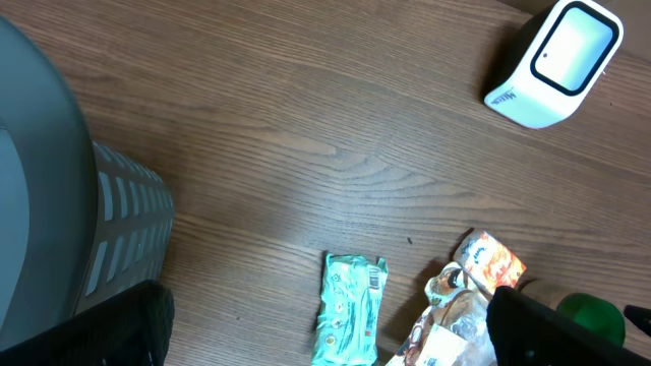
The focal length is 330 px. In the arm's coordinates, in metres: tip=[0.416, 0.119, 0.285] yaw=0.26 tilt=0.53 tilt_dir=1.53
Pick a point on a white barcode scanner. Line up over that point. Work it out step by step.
White barcode scanner: pixel (568, 40)
Where the gripper would land: (283, 225)
Gap right in the image: about 0.303 m
Gap up in the image: about 0.207 m
Image right, in the arm's axes = (cos(yaw), sin(yaw)) = (cos(0.26), sin(0.26)) = (0.966, 0.257)
Image up, in the arm's axes = (-sin(yaw), cos(yaw)) = (-0.257, 0.966)
Move = gap right * image right + gap up * image up = 0.303 * (0.966, 0.257) + 0.207 * (-0.257, 0.966) = (0.239, 0.278) m
Target = tip + move = (0.416, 0.119) + (0.239, 0.278) = (0.655, 0.397) m
Distance to move = sqrt(0.239^2 + 0.278^2) = 0.367 m
Lined up to begin with (within 0.02 m)? 0.367 >= 0.02, so no
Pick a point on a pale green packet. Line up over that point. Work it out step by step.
Pale green packet: pixel (353, 278)
Where the gripper would land: (283, 225)
Gap right in the image: about 0.077 m
Gap up in the image: about -0.056 m
Image right, in the arm's axes = (cos(yaw), sin(yaw)) = (cos(0.26), sin(0.26)) = (0.966, 0.257)
Image up, in the arm's axes = (-sin(yaw), cos(yaw)) = (-0.257, 0.966)
Move = gap right * image right + gap up * image up = 0.077 * (0.966, 0.257) + (-0.056) * (-0.257, 0.966) = (0.089, -0.034) m
Target = tip + move = (0.416, 0.119) + (0.089, -0.034) = (0.505, 0.085) m
Distance to move = sqrt(0.089^2 + (-0.034)^2) = 0.095 m
Lined up to begin with (within 0.02 m)? 0.095 >= 0.02, so no
